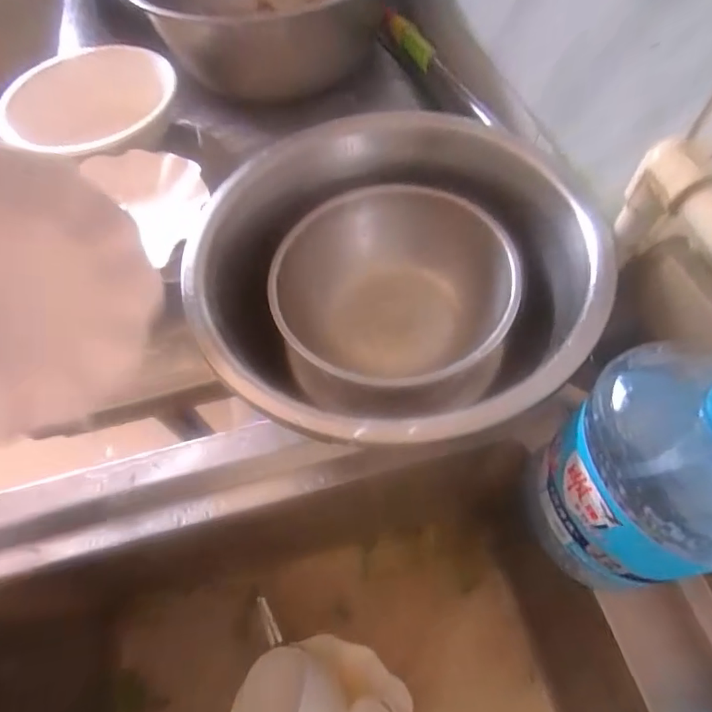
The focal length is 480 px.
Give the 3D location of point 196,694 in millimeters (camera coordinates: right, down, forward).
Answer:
(-191, 407, 572)

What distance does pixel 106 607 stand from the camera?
589 mm

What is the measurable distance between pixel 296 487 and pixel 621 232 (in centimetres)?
34.4

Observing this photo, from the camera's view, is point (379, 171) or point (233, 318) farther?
point (379, 171)

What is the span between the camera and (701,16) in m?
0.319

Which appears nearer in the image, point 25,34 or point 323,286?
point 323,286

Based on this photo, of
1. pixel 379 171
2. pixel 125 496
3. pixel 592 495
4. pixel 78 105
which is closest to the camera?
pixel 592 495

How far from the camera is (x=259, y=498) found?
0.431 m

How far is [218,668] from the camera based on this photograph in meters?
0.582

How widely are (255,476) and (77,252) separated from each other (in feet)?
0.775

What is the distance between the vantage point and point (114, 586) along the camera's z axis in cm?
59.4

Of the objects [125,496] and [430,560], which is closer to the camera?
[125,496]

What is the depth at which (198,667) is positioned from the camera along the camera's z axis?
583 mm

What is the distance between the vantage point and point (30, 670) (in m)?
0.561

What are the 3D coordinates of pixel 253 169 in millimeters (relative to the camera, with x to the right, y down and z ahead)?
(-94, -172, 440)

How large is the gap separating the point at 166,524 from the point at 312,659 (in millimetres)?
251

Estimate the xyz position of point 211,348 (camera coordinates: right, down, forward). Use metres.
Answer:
(-0.104, -0.005, 0.344)

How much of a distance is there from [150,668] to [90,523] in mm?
278

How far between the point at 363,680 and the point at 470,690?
5.19 inches

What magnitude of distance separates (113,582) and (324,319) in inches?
17.08

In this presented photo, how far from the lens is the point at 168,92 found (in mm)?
630

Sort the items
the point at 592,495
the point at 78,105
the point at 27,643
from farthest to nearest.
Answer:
the point at 78,105 → the point at 27,643 → the point at 592,495

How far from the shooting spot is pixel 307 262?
476 mm
